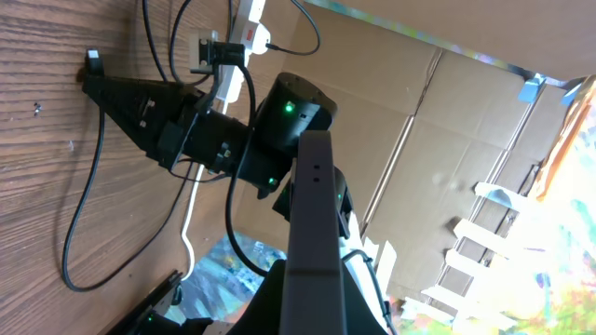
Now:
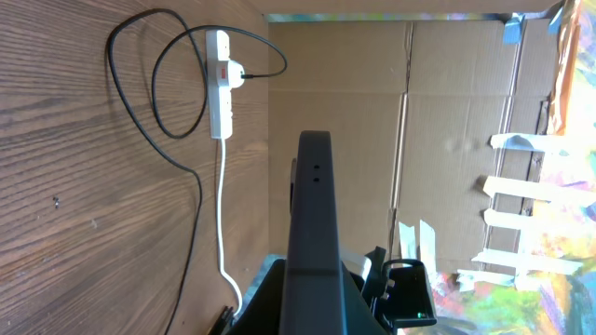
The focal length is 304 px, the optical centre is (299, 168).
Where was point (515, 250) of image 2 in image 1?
[463, 294]
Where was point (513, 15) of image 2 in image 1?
[536, 75]
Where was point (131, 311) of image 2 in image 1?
[82, 249]
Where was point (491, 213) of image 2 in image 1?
[453, 254]
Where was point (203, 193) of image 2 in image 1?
hidden
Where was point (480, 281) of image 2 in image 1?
[422, 313]
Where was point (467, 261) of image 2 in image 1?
[416, 291]
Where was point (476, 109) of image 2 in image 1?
[472, 152]
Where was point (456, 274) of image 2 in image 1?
[403, 301]
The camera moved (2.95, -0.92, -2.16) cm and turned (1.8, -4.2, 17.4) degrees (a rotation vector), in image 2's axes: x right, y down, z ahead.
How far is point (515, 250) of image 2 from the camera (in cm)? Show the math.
Match in image 1: (463, 294)
Lens distortion: small
Without the rotation = (463, 294) rotated by (-1.8, 4.2, -17.4) degrees = (529, 250)
Shift in x = 529 - 515 = 14 px
Pixels from centre = 529 - 299 = 230 px
Depth = (focal length * move right - pixels from centre * move ahead) / shift = (304 * 2.95 - 230 * (-2.16)) / 14 = (896.8 - (-496.8)) / 14 = 1393.6 / 14 = 99.5 cm
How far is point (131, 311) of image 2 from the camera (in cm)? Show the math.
Match in image 1: (82, 249)
Lens distortion: small
Without the rotation = (82, 249) rotated by (-1.8, 4.2, -17.4) degrees = (145, 312)
Shift in x = 145 - 131 = 14 px
Pixels from centre = 145 - 299 = -154 px
Depth = (focal length * move right - pixels from centre * move ahead) / shift = (304 * 2.95 - (-154) * (-2.16)) / 14 = (896.8 - 332.64) / 14 = 564.16 / 14 = 40.3 cm
